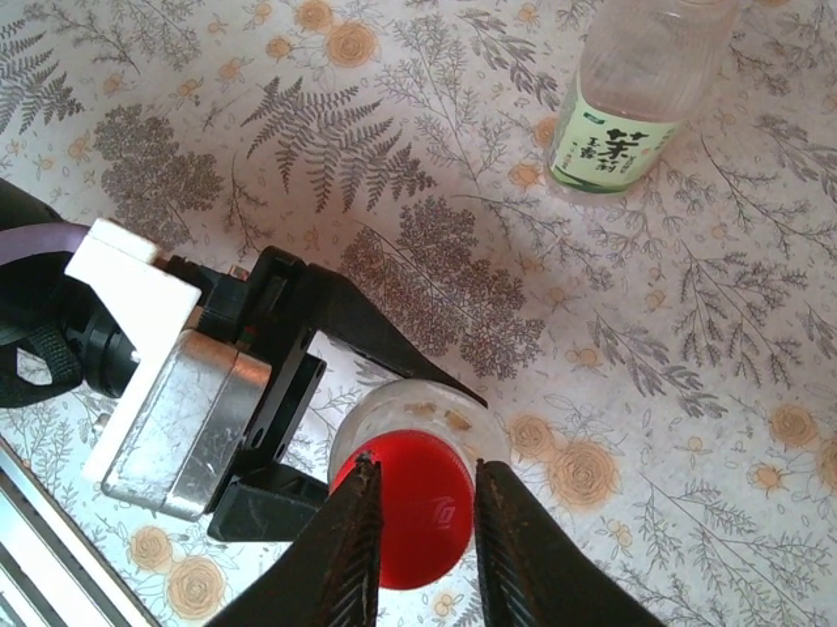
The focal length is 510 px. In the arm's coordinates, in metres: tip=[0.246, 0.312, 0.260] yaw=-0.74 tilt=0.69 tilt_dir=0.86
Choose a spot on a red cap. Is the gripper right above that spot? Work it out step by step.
Red cap: at (419, 523)
Where the gripper would land: (431, 485)
Offset right in the image ≈ -0.002 m
Offset up in the image ≈ -0.006 m
Image right, in the arm's axes = (cos(yaw), sin(yaw)) = (cos(-0.74), sin(-0.74)) = (0.738, -0.674)
Image up, in the arm's axes = (-sin(yaw), cos(yaw)) = (0.674, 0.738)
Move = offset right × image right + offset up × image up = -0.002 × (0.738, -0.674) + (-0.006) × (0.674, 0.738) = (-0.006, -0.003) m
New position = tip + move = (0.246, 0.312) + (-0.006, -0.003) = (0.240, 0.309) m
Distance to move = √((-0.006)² + (-0.003)²) = 0.007 m
Lined up (within 0.02 m)? 0.007 < 0.02, so yes
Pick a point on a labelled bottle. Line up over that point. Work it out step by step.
Labelled bottle: at (616, 131)
Where the gripper would land: (431, 485)
Offset right in the image ≈ 0.097 m
Offset up in the image ≈ 0.161 m
Image right, in the arm's axes = (cos(yaw), sin(yaw)) = (cos(-0.74), sin(-0.74)) = (0.738, -0.674)
Image up, in the arm's axes = (-sin(yaw), cos(yaw)) = (0.674, 0.738)
Move = offset right × image right + offset up × image up = 0.097 × (0.738, -0.674) + 0.161 × (0.674, 0.738) = (0.180, 0.053) m
New position = tip + move = (0.246, 0.312) + (0.180, 0.053) = (0.426, 0.365) m
Distance to move = √(0.180² + 0.053²) = 0.188 m
Lined up before moving (within 0.02 m)? 0.188 ≥ 0.02, so no
